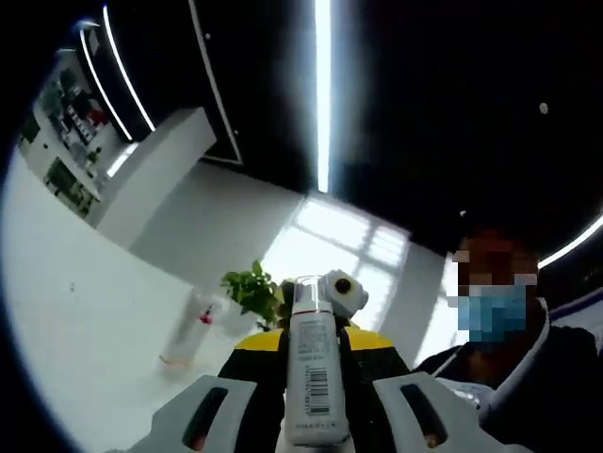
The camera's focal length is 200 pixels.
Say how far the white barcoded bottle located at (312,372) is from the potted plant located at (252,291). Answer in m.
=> about 0.92 m
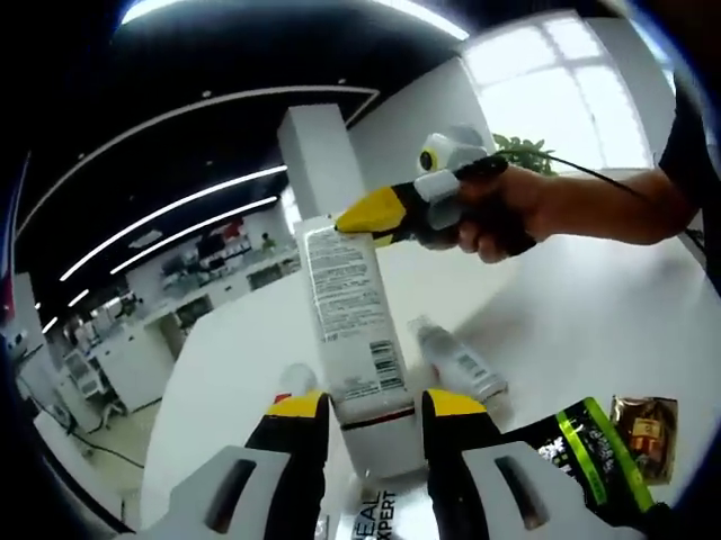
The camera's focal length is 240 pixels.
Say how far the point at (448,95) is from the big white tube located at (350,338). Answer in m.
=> about 3.17 m
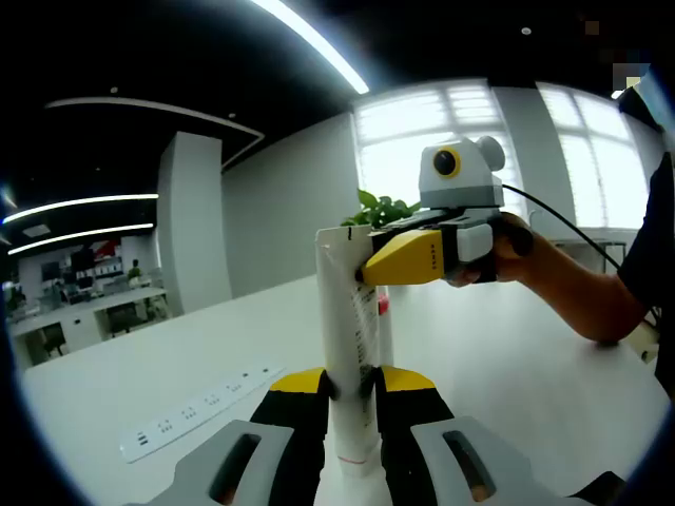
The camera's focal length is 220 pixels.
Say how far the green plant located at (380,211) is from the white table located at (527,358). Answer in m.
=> about 0.71 m
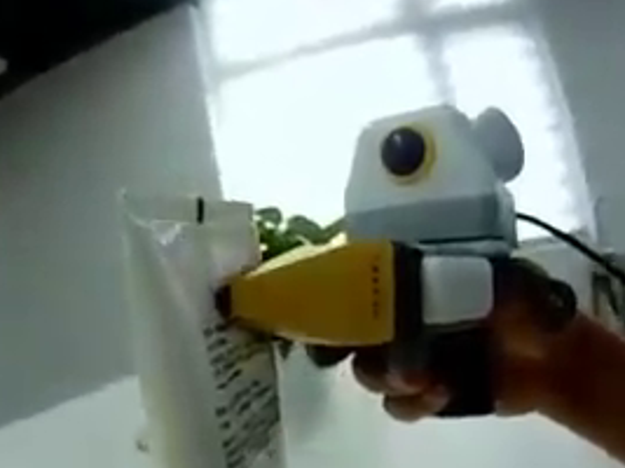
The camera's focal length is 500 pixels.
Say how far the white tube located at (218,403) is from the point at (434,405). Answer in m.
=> about 0.15 m
